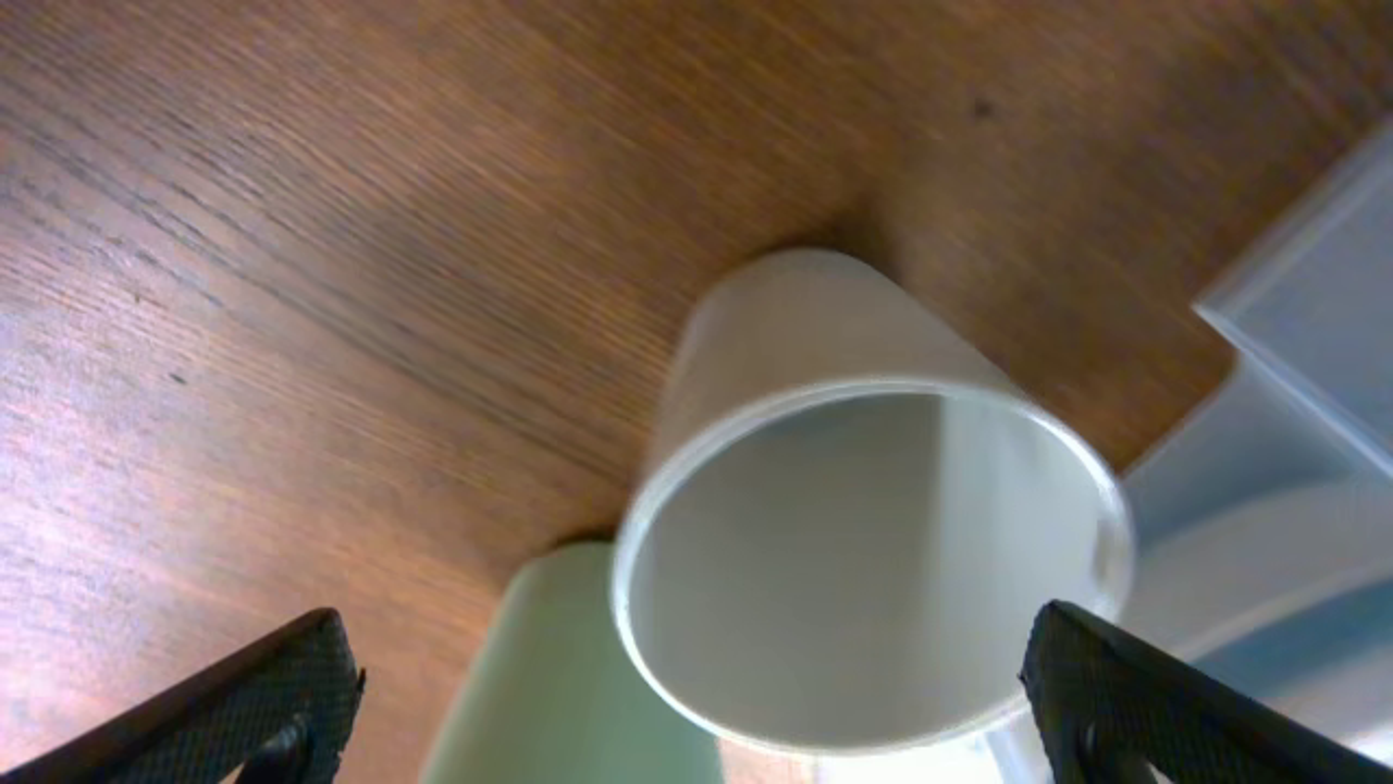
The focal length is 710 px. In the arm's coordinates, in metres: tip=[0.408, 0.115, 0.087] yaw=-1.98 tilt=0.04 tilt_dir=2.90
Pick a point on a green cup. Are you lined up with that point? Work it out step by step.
Green cup: pixel (558, 717)
Spot straight below the gripper: (694, 354)
Gap right in the image ≈ -0.028 m
Gap up in the image ≈ -0.058 m
Image right, in the arm's axes = (cos(yaw), sin(yaw)) = (cos(-1.98), sin(-1.98)) = (-0.398, -0.917)
Image up, in the arm's axes = (-sin(yaw), cos(yaw)) = (0.917, -0.398)
Move = gap right × image right + gap up × image up = -0.028 × (-0.398, -0.917) + (-0.058) × (0.917, -0.398) = (-0.042, 0.049) m
Goal = tip + move = (0.408, 0.115) + (-0.042, 0.049) = (0.366, 0.164) m
Length of the move = √((-0.042)² + 0.049²) = 0.065 m
Lined up (within 0.02 m)? 0.065 ≥ 0.02, so no
